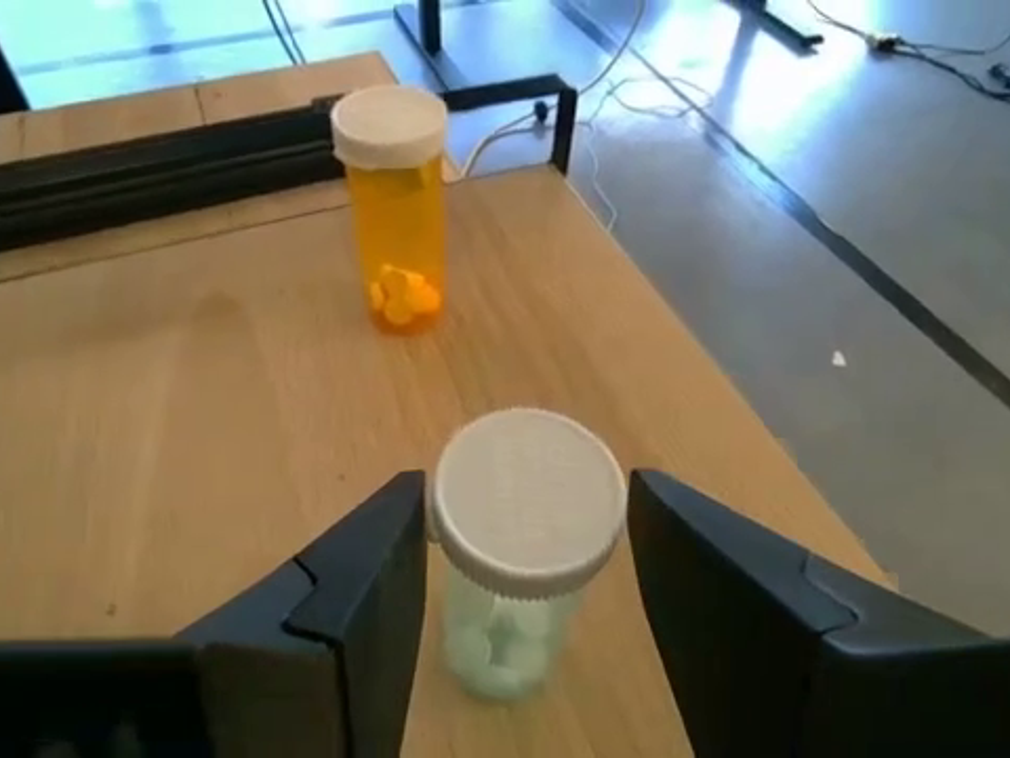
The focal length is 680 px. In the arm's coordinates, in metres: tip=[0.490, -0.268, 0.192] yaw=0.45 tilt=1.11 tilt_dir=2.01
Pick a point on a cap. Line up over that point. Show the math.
Cap: at (529, 483)
Where the gripper would land: (540, 496)
Offset right in the picture ≈ -0.004 m
Offset up in the picture ≈ -0.008 m
Picture right, in the arm's axes = (cos(yaw), sin(yaw)) = (cos(0.45), sin(0.45)) = (0.900, 0.435)
Picture up, in the arm's axes = (-sin(yaw), cos(yaw)) = (-0.435, 0.900)
Move = offset right * picture right + offset up * picture up = -0.004 * (0.900, 0.435) + (-0.008) * (-0.435, 0.900) = (0.000, -0.009) m
Goal = tip + move = (0.490, -0.268) + (0.000, -0.009) = (0.490, -0.277) m
Distance to move = sqrt(0.000^2 + (-0.009)^2) = 0.009 m
Lined up before moving (within 0.02 m)? 0.009 < 0.02, so yes
